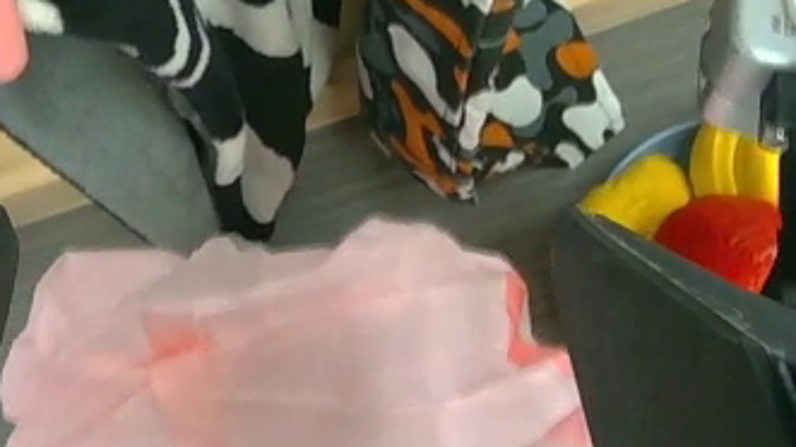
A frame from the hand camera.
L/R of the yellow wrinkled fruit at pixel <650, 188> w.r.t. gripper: right
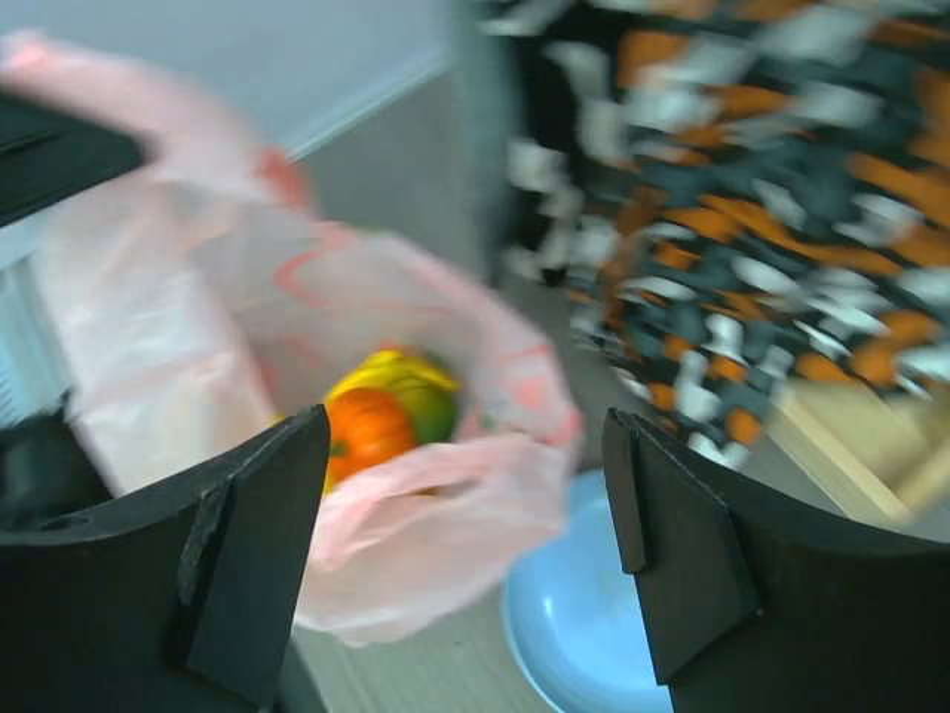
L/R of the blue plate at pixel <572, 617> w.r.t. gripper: right
